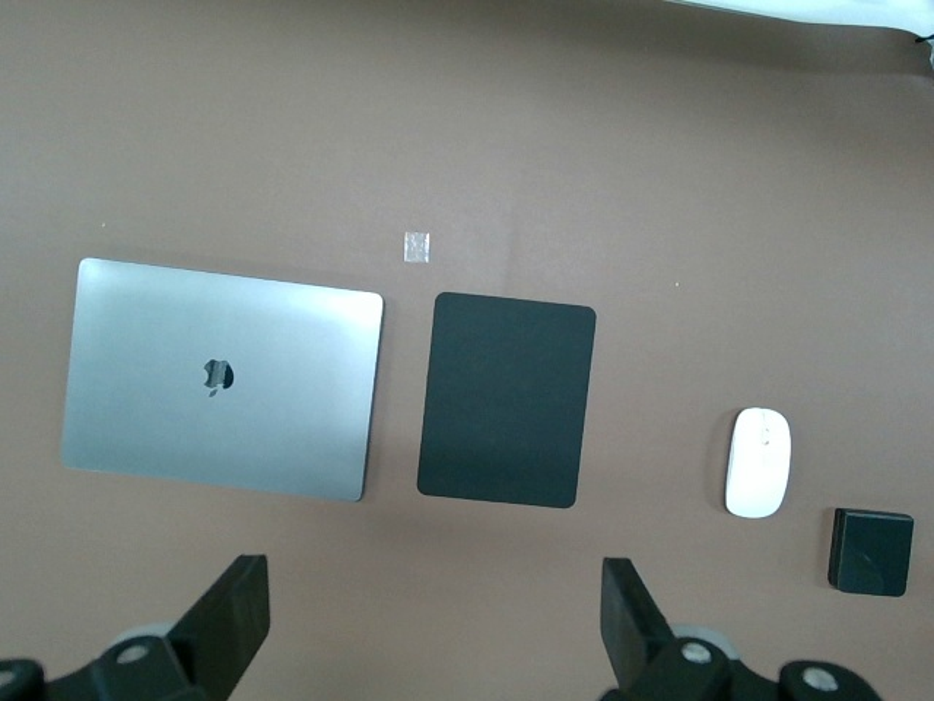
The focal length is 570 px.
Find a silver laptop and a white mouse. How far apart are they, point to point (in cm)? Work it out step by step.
Silver laptop: at (212, 378), depth ≈ 56.1 cm
White mouse: at (761, 451), depth ≈ 56.3 cm
Difference in the image plane ≈ 55.3 cm
Depth difference = 56.3 - 56.1 = 0.2 cm
Straight-line distance = sqrt(difference in the image plane^2 + depth difference^2) = sqrt(55.3^2 + 0.2^2) = 55.3 cm
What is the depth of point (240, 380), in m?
0.561
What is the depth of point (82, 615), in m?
0.578
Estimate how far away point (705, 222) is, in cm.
56.9
